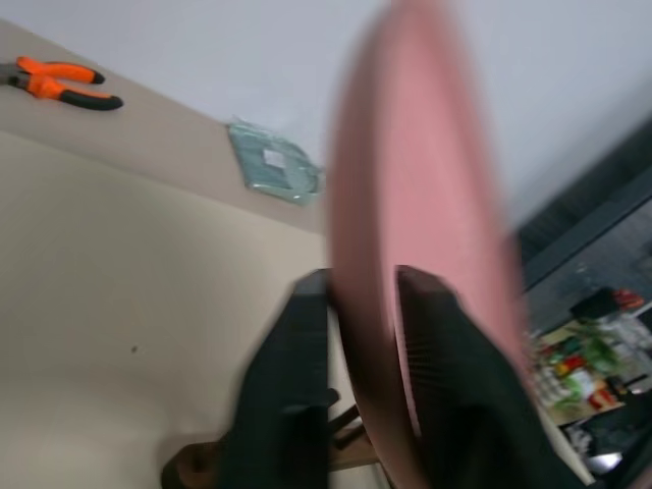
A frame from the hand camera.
Pixel column 368, row 328 is at a depth of 7.9 centimeters.
The distance from the camera to pixel column 449, row 307 is 7.4 centimeters.
Along the camera's viewing axis, pixel column 325, row 301 is 7.8 centimeters out.
In the comparison between pixel column 568, row 101 and pixel column 381, row 424, the closer to the camera is pixel column 381, row 424.
Pixel column 325, row 301 lies at a distance from pixel column 401, row 447 of about 3.1 centimeters.
Pixel column 362, row 373 is at a depth of 8.1 centimeters.
